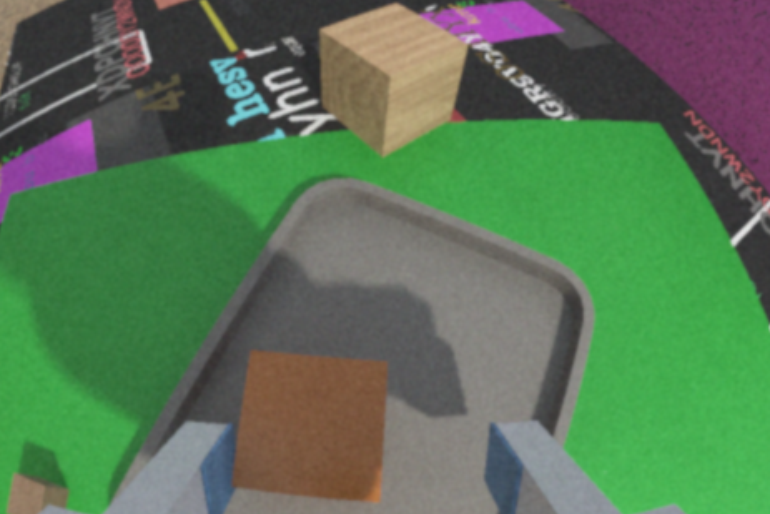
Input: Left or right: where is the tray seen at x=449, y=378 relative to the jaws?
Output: Looks like right.
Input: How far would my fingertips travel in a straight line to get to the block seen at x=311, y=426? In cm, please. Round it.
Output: The fingertips are 2cm from the block seen at x=311, y=426.
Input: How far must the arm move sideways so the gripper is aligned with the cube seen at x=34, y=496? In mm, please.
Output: It comes to 123mm to the left.
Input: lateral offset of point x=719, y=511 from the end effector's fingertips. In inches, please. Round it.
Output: Estimate: 7in to the right.
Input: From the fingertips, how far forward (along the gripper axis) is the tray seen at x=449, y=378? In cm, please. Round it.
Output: 5cm from the fingertips.
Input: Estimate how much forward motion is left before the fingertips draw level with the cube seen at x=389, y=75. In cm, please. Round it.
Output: Approx. 7cm.
